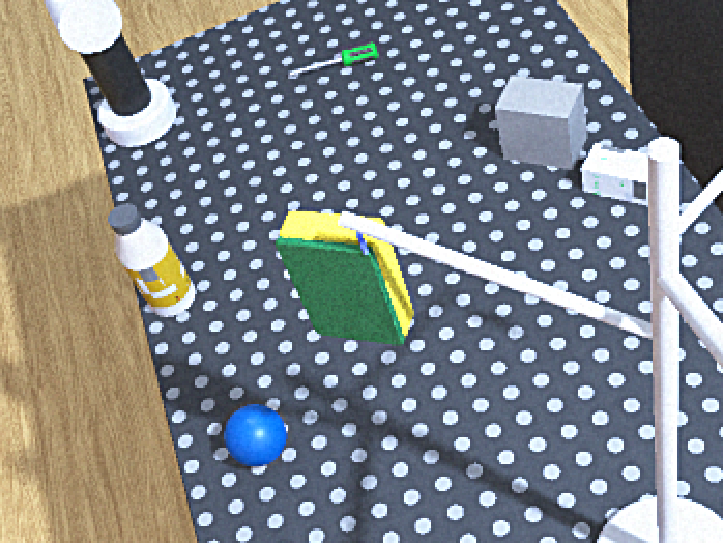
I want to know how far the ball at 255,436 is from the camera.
Looking through the camera, the ball at 255,436 is about 95.1 cm away.
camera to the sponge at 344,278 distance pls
The scene depth at the sponge at 344,278 is 65.2 cm.
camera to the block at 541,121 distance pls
From the lens, the block at 541,121 is about 109.3 cm away.
